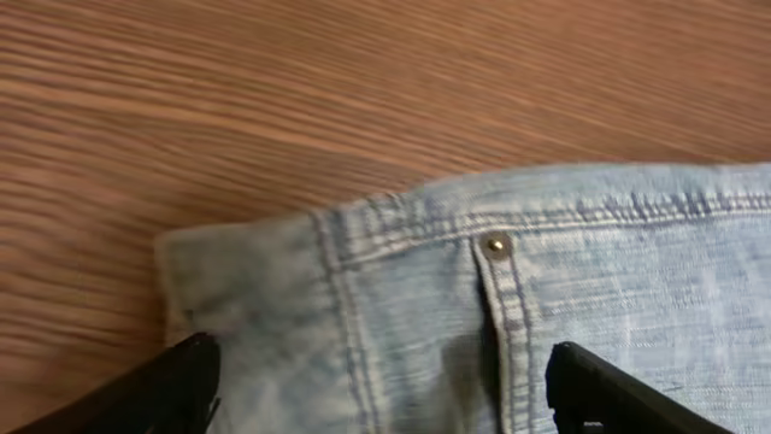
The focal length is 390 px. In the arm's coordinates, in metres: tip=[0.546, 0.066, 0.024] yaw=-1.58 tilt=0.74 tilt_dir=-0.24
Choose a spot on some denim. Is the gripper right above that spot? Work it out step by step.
Denim: pixel (387, 327)
Where the gripper would land: (367, 350)
Error right in the picture ≈ 0.005 m
Error up in the picture ≈ 0.006 m
Picture right, in the arm's axes = (cos(yaw), sin(yaw)) = (cos(-1.58), sin(-1.58)) = (-0.009, -1.000)
Picture up, in the arm's axes = (-sin(yaw), cos(yaw)) = (1.000, -0.009)
Move = error right · picture right + error up · picture up = 0.005 · (-0.009, -1.000) + 0.006 · (1.000, -0.009) = (0.006, -0.005) m
New position = tip + move = (0.546, 0.066) + (0.006, -0.005) = (0.552, 0.061) m
Length of the move = √(0.006² + (-0.005)²) = 0.008 m
Lined up (within 0.02 m)? 0.008 < 0.02, so yes
